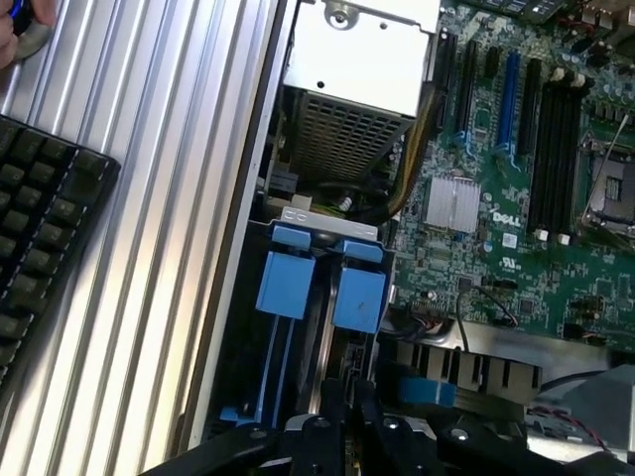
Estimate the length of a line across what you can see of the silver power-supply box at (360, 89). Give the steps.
Physical span ≈ 5.7 cm
Opposite edges: (295, 89), (420, 89)
Apparent span = 420 - 295 = 125 px
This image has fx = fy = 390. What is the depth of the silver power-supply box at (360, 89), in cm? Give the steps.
Depth = focal length × physical span / apparent span = 390 × 5.7 / 125 = 17.8 cm
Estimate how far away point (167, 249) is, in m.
0.32
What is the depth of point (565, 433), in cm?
24.9
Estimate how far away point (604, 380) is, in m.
0.27
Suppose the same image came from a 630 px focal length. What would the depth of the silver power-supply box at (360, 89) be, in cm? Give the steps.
Depth = focal length × physical span / apparent span = 630 × 5.7 / 125 = 28.7 cm
